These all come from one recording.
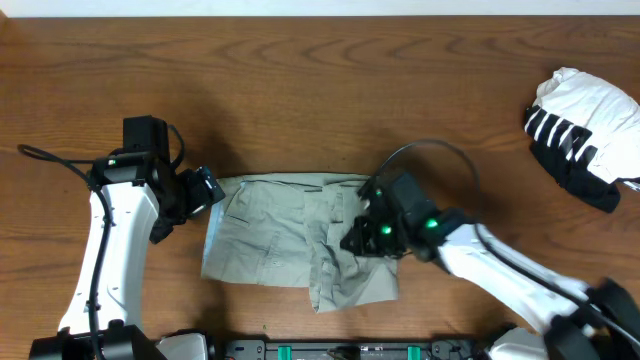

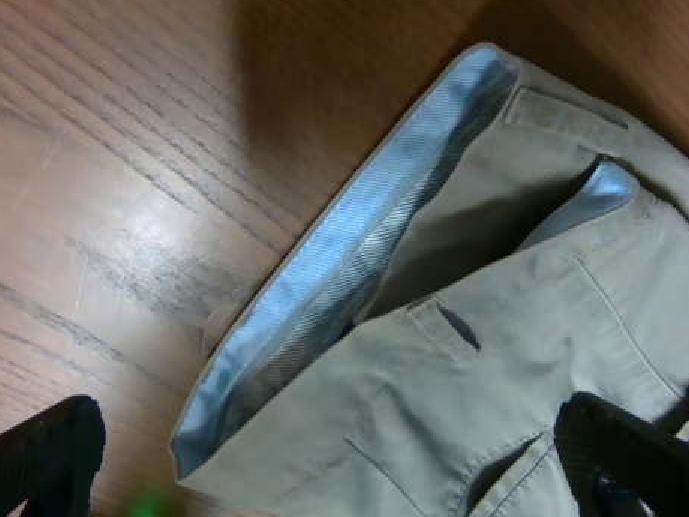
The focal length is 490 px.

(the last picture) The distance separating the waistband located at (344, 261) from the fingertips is 9 cm.
